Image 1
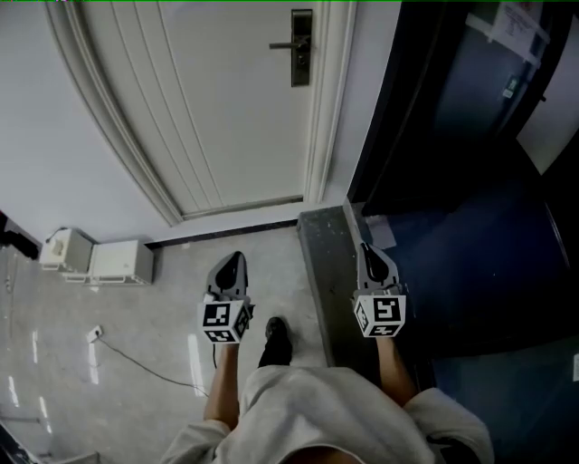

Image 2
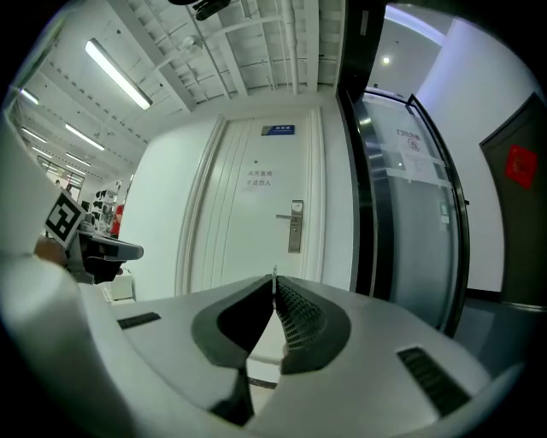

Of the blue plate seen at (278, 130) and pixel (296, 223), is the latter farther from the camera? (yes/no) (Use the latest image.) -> no
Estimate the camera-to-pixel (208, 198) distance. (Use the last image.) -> 985 millimeters
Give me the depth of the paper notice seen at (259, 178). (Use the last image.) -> 951 millimeters
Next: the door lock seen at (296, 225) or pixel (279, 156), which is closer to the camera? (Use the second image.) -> the door lock seen at (296, 225)
